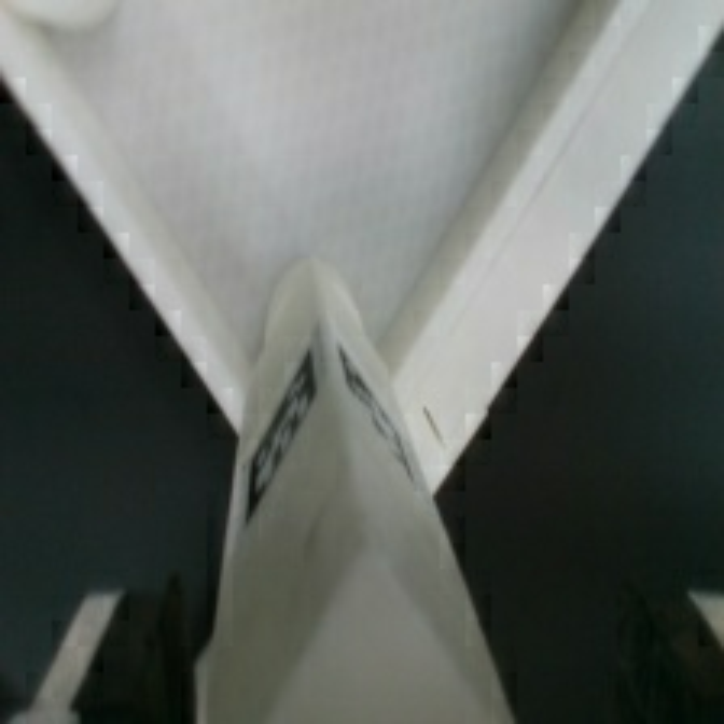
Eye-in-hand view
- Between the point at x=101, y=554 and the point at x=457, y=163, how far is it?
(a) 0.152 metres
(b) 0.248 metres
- (a)
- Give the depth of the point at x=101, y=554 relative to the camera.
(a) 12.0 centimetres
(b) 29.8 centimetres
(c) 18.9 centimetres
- (c)
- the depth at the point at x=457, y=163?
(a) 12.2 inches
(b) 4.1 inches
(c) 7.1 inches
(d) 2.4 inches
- (c)
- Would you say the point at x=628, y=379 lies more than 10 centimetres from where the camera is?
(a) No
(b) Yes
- (b)
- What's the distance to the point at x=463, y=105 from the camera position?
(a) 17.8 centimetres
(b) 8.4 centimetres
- (a)
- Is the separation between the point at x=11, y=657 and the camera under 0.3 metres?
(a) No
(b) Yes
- (b)
